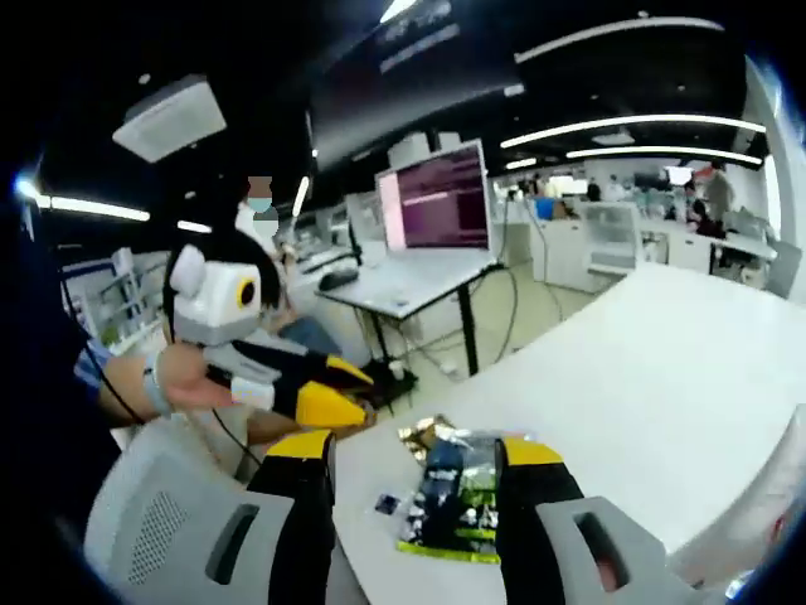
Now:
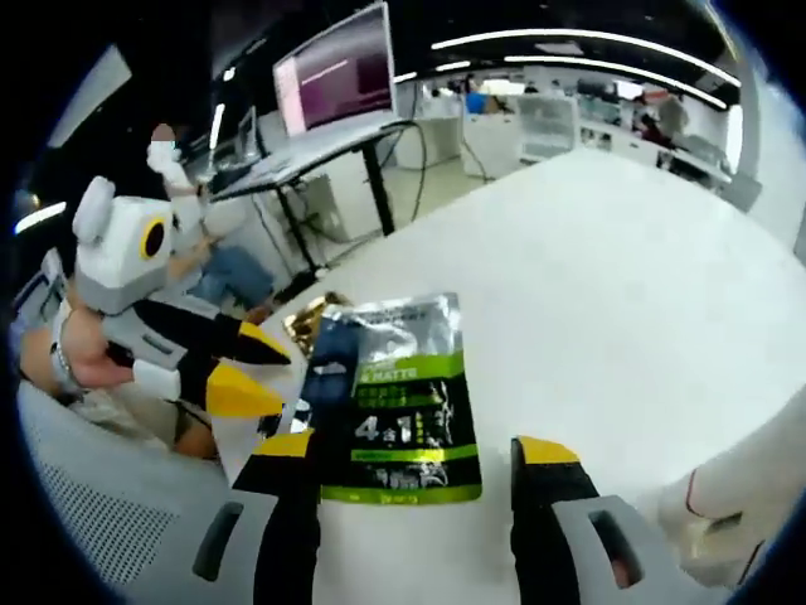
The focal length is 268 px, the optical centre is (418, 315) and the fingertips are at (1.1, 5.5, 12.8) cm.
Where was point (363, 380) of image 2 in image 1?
[467, 485]
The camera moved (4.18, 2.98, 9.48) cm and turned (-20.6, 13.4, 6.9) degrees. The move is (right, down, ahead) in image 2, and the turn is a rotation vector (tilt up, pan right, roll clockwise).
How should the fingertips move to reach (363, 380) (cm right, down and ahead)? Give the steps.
Match in image 1: (467, 485)
Lens distortion: too large to triangulate
Depth by eye ≈ 17.8 cm
Right of the camera ≈ -3.8 cm
Down from the camera ≈ 4.5 cm
Offset = (right, down, depth) - fingertips = (-3.8, 4.5, 17.8) - (1.1, 5.5, 12.8) = (-4.9, -1.0, 5.0) cm
Is that point where the fingertips would close? no
